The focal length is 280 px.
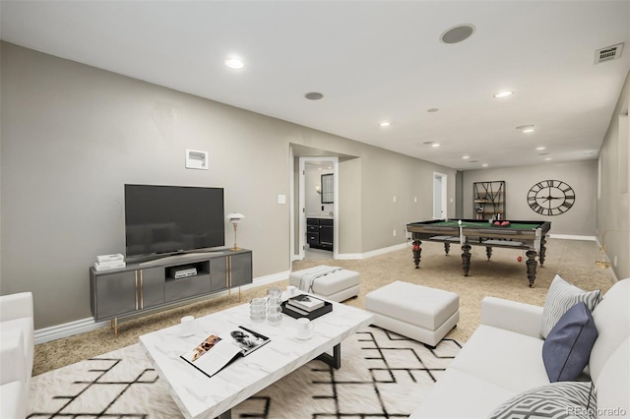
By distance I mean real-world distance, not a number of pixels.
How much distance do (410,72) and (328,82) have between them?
2.83 ft

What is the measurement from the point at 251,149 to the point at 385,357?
3.08 meters

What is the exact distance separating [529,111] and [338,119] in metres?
2.73

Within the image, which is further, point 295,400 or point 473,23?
point 473,23

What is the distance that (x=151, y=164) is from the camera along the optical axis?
308cm

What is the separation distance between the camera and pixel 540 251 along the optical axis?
4723mm

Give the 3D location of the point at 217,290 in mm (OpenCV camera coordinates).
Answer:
(-1123, 931, 3188)

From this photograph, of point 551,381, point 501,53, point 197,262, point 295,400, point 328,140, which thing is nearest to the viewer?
point 551,381

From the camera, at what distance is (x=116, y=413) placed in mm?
1608

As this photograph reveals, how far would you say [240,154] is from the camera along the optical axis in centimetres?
386

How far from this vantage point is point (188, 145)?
11.0 ft

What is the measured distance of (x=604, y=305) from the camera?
4.00 feet

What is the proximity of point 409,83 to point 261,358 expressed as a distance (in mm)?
3032

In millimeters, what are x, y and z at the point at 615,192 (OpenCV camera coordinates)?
(4267, -244, 3945)

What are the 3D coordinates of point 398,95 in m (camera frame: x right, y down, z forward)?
(1.03, -1.41, 3.45)

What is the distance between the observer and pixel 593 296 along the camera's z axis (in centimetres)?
134

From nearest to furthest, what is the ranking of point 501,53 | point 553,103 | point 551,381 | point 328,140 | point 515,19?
point 551,381 → point 515,19 → point 501,53 → point 553,103 → point 328,140

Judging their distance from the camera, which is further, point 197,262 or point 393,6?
point 197,262

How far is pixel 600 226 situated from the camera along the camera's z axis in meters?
6.62

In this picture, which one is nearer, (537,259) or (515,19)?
(515,19)

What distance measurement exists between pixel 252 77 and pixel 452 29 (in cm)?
189

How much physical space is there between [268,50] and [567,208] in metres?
10.6

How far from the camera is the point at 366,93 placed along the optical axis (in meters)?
3.39
